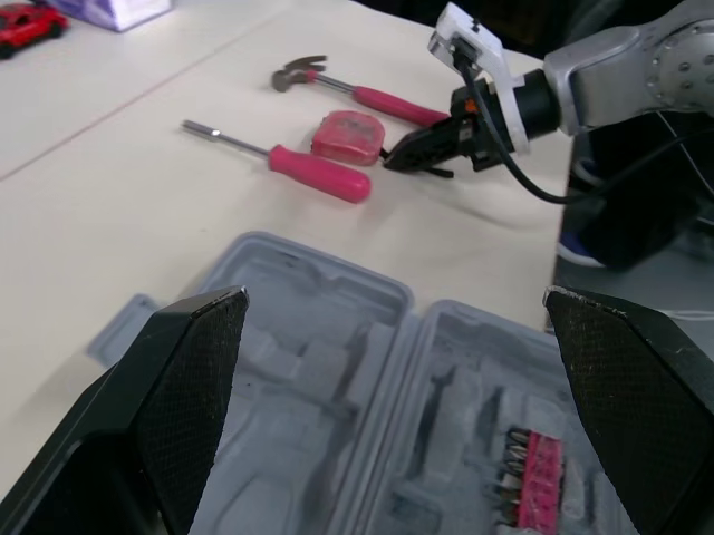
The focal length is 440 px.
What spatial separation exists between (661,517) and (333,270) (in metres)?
0.22

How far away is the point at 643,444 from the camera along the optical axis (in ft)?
0.23

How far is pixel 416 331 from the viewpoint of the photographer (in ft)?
0.83

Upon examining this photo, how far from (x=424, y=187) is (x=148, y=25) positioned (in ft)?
1.30

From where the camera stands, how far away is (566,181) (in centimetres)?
40.3

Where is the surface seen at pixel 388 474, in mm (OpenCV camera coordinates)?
(14, 95, 199)

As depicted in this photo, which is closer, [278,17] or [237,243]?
[237,243]

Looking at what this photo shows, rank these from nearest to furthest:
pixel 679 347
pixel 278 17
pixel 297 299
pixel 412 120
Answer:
pixel 679 347, pixel 297 299, pixel 412 120, pixel 278 17

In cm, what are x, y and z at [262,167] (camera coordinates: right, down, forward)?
(-7.8, -8.1, 36.1)

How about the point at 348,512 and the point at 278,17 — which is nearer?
the point at 348,512

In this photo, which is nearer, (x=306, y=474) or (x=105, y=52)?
(x=306, y=474)

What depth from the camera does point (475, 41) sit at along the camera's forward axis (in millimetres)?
293

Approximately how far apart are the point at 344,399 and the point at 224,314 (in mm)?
153

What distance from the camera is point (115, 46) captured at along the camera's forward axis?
46.7 centimetres

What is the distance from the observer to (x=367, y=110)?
0.44 m

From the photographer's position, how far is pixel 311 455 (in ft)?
0.69

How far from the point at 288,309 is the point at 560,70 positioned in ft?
0.81

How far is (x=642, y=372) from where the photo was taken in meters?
0.07

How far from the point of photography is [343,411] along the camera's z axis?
0.22 meters

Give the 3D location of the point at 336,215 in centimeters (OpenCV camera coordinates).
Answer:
(-1.6, -3.8, 33.5)

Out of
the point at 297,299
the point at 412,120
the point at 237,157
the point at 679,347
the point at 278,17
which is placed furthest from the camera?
the point at 278,17

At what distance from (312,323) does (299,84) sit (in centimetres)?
30.2

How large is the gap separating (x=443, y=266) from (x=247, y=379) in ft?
0.51
